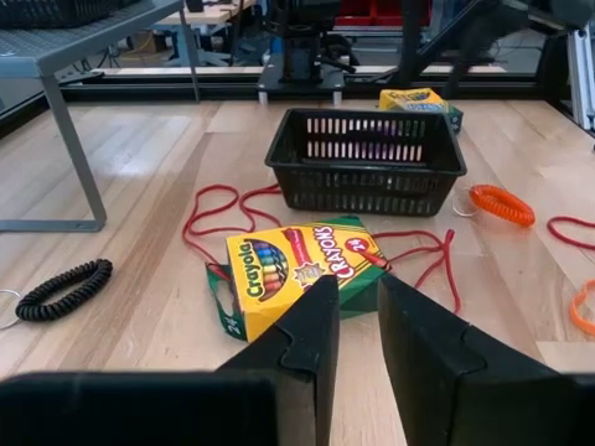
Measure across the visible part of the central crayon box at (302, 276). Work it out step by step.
Actual size: about 9.5 cm
Edge pixels: (235, 289), (385, 261)
Apparent size = sqrt((385 - 235)^2 + (289 - 261)^2) = 153 px
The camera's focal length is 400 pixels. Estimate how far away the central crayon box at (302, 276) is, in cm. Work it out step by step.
Depth = focal length * actual size / apparent size = 400 * 9.5 / 153 = 24.8 cm
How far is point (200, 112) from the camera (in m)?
0.551
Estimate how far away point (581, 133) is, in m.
0.486
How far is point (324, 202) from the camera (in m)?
0.341
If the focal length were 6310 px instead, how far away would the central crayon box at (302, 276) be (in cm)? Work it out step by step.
Depth = focal length * actual size / apparent size = 6310 * 9.5 / 153 = 391.8 cm
